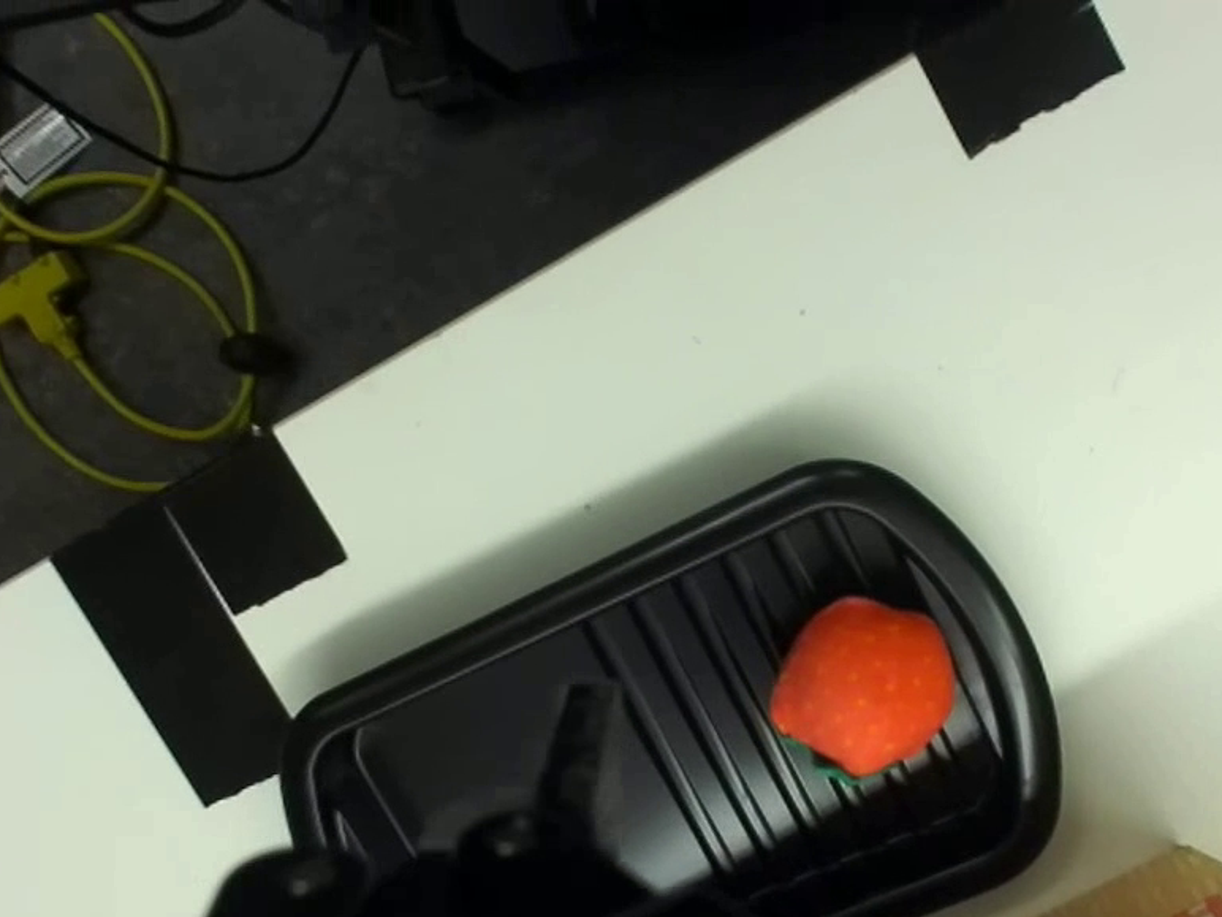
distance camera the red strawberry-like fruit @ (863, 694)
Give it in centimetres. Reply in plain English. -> The red strawberry-like fruit @ (863, 694) sits 34.2 centimetres from the camera.
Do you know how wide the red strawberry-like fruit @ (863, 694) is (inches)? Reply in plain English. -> To grasp the red strawberry-like fruit @ (863, 694), the gripper must open about 2.0 inches.
